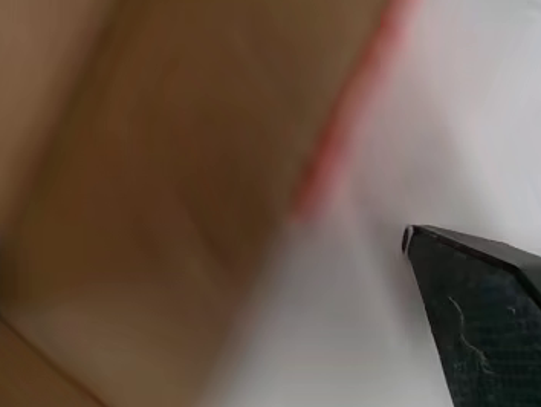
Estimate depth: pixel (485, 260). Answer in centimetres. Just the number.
8.4
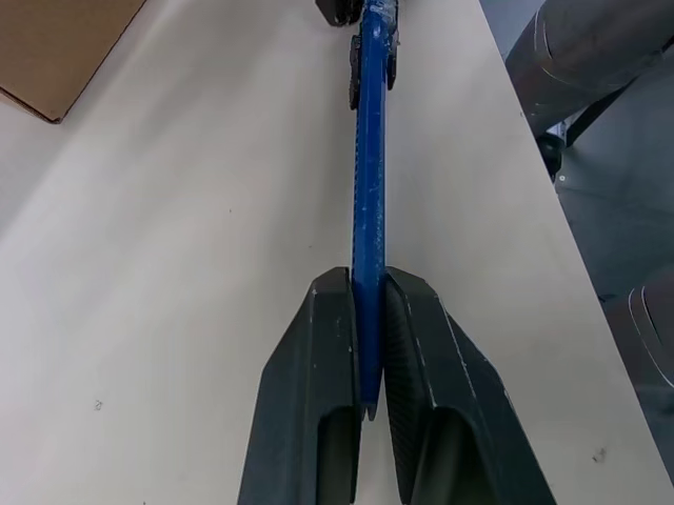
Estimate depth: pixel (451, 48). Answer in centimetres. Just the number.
12.6
